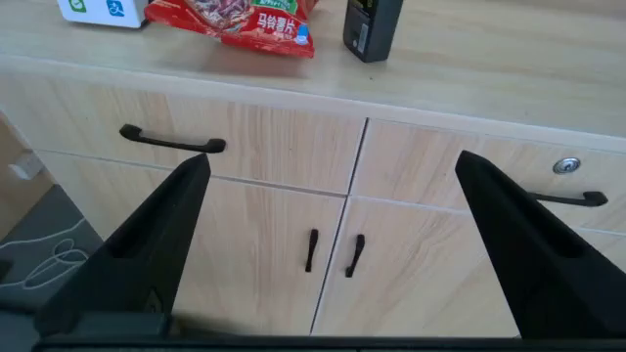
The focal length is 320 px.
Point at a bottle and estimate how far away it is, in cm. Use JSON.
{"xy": [372, 27], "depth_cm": 35.2}
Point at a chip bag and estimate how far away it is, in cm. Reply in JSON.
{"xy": [235, 20], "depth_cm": 31.2}
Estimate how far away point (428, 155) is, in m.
0.381
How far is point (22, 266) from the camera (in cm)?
116.2
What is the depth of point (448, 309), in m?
0.717
